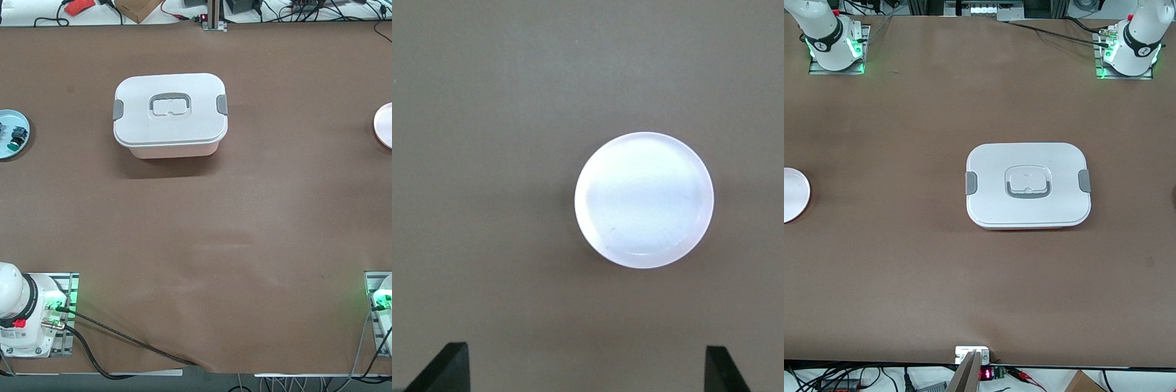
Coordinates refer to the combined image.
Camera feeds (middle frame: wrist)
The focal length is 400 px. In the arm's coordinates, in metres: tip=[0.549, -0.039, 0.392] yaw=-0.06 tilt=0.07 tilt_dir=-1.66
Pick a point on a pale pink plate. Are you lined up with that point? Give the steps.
Pale pink plate: at (644, 200)
Where the gripper would land: (606, 201)
Offset right in the image ~ 0.051 m
Offset up in the image ~ 0.000 m
Image right, in the arm's axes = (cos(yaw), sin(yaw)) = (cos(-0.06), sin(-0.06)) = (0.998, -0.060)
Image up, in the arm's axes = (-sin(yaw), cos(yaw)) = (0.060, 0.998)
Move = offset right * image right + offset up * image up = 0.051 * (0.998, -0.060) + 0.000 * (0.060, 0.998) = (0.051, -0.003) m
Target = tip + move = (0.549, -0.039) + (0.051, -0.003) = (0.600, -0.042) m
Length of the move = sqrt(0.051**2 + (-0.003)**2) = 0.051 m
Lined up (within 0.02 m)? 0.051 >= 0.02, so no
